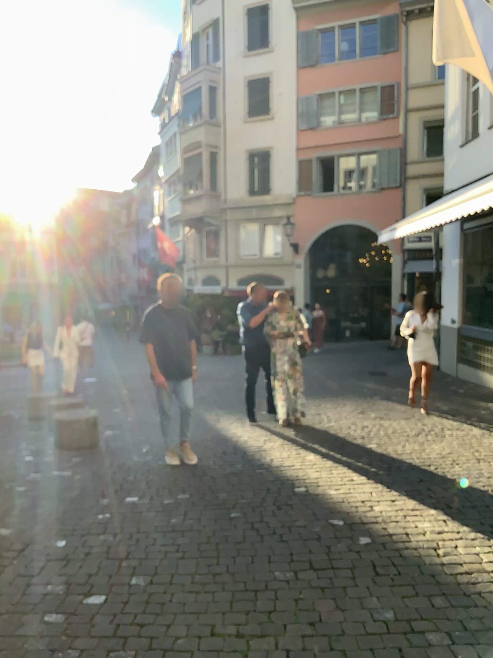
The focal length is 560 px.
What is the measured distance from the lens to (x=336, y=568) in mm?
3000

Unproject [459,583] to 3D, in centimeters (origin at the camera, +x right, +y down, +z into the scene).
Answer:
(108, 132, 280)

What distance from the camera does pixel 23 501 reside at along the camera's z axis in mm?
4117

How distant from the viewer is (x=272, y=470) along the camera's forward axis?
193 inches

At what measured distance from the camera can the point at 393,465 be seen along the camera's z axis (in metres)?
4.93

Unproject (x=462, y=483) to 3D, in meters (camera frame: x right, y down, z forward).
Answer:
(1.73, 1.28, 4.42)

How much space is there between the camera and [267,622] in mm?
2510

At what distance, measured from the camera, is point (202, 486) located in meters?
4.52

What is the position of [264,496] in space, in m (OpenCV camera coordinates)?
(0.15, 1.33, 4.23)

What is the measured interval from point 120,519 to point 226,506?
2.46 ft

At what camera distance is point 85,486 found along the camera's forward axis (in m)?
4.52

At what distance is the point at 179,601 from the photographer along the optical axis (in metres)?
2.70

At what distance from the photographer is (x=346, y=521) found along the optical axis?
3656mm

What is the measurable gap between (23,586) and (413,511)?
2.49 m

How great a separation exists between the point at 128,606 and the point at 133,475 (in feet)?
7.14
